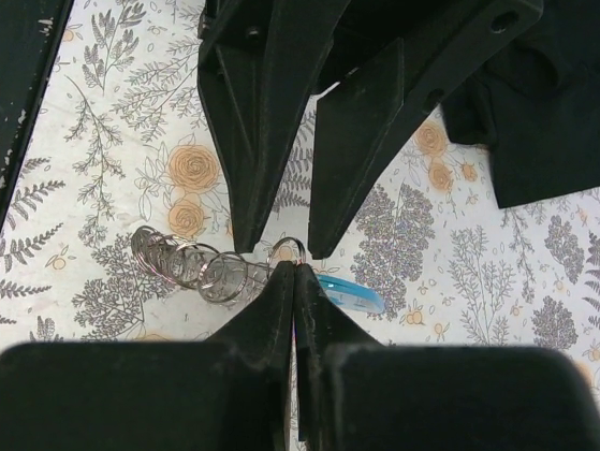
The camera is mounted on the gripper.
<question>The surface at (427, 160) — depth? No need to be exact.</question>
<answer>41 cm</answer>
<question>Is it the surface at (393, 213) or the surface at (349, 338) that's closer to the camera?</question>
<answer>The surface at (349, 338)</answer>
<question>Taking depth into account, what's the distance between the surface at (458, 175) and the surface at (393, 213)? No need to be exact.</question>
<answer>9 cm</answer>
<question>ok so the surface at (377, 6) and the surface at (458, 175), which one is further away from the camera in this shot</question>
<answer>The surface at (458, 175)</answer>
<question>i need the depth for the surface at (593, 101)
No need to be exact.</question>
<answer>48 cm</answer>
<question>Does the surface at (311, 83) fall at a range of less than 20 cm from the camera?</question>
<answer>Yes</answer>
